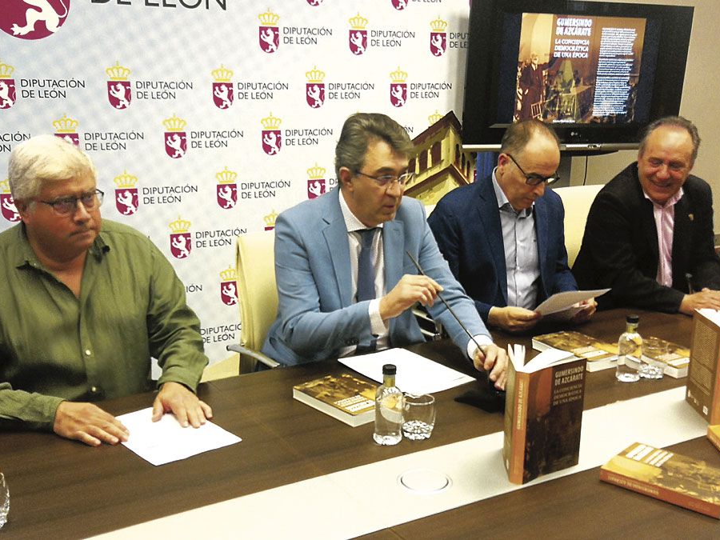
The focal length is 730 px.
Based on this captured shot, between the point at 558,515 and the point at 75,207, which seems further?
the point at 75,207

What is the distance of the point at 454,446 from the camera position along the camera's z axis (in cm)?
153

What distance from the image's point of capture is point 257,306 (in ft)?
7.61

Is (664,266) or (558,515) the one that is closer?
(558,515)

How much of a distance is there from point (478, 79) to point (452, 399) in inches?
107

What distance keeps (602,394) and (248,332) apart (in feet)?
3.57

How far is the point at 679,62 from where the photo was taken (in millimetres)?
4518

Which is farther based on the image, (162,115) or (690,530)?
(162,115)

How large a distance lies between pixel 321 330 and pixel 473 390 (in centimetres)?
48

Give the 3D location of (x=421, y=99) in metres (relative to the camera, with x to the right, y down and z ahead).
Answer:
(0.34, -0.95, 4.10)

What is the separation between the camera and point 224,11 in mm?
3441

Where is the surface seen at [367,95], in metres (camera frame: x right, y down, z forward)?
(0.04, -0.93, 3.93)

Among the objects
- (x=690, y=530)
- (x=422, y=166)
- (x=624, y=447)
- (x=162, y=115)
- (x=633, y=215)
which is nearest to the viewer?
(x=690, y=530)

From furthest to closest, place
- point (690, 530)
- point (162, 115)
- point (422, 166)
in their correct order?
point (422, 166) > point (162, 115) > point (690, 530)

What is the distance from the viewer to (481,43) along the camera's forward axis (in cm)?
402

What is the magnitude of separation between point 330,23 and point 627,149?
6.72ft

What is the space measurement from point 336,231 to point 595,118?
279 centimetres

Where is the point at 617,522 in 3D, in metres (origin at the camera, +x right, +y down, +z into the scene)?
(0.44, 0.43, 1.26)

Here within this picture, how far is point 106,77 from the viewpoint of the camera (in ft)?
10.6

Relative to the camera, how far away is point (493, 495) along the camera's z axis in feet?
4.43

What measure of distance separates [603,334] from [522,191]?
66cm

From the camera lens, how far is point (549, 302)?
2152 mm

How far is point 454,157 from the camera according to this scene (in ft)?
14.1
